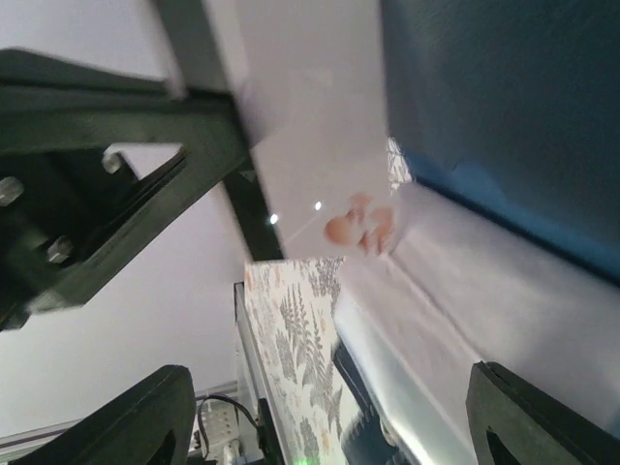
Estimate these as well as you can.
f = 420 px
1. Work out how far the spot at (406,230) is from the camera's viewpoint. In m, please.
0.138
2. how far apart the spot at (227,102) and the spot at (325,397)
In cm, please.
25.5
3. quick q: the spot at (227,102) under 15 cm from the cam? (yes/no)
yes
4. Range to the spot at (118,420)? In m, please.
0.068
